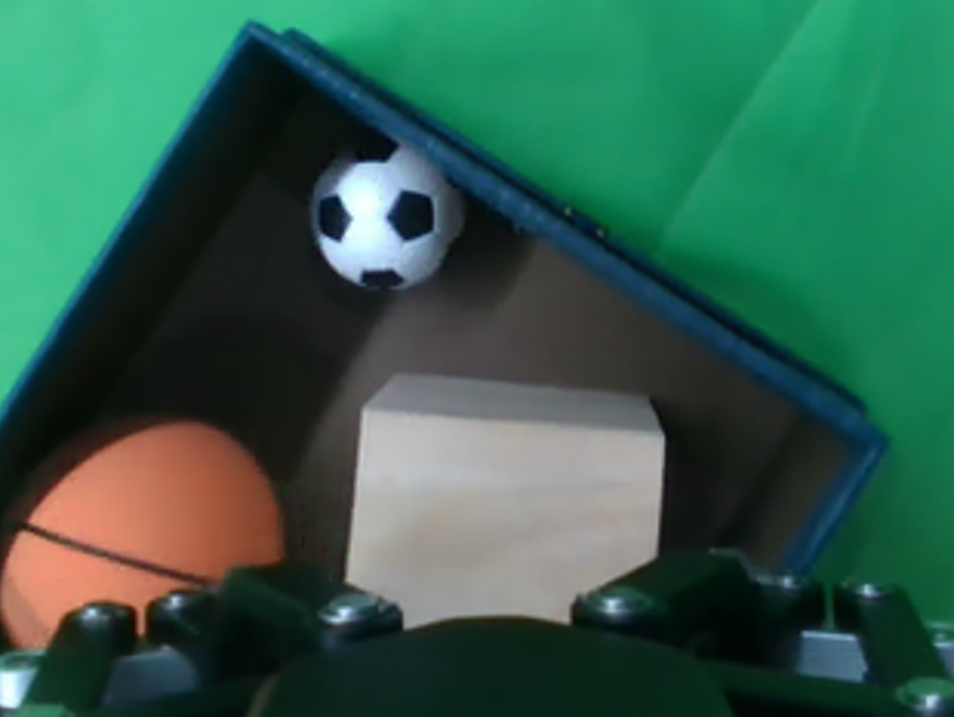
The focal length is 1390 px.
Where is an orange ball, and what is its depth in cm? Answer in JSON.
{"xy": [143, 533], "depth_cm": 28.0}
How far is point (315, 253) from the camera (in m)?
0.335
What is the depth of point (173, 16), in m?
0.342
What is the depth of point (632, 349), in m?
0.332
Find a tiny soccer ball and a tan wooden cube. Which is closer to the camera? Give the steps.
Tiny soccer ball: pixel (386, 223), depth ≈ 30.0 cm
Tan wooden cube: pixel (509, 503), depth ≈ 26.9 cm
Compare the depths: 26.9 < 30.0
Closer to the camera: tan wooden cube
